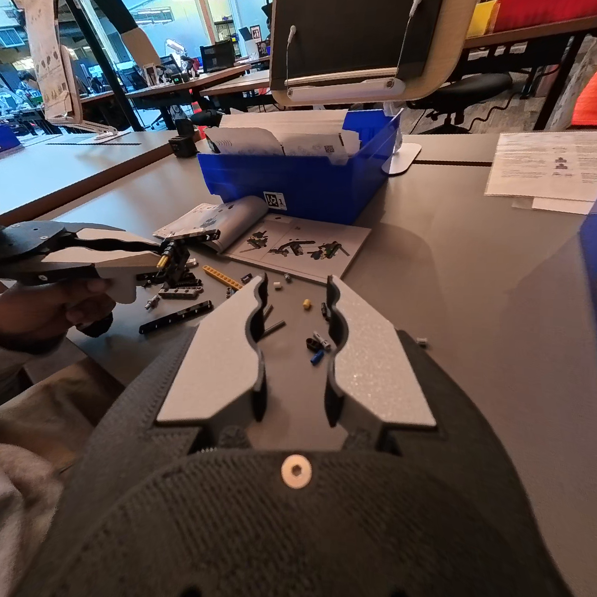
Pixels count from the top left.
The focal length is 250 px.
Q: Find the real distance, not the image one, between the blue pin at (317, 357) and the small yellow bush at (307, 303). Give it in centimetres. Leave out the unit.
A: 6.7
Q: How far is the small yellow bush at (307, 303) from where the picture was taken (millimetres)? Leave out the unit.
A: 278
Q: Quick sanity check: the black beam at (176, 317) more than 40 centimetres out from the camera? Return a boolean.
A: false
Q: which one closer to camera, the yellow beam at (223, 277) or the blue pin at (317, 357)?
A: blue pin
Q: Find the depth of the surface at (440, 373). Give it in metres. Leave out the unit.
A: 0.076
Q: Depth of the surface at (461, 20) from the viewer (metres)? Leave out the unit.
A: 0.317
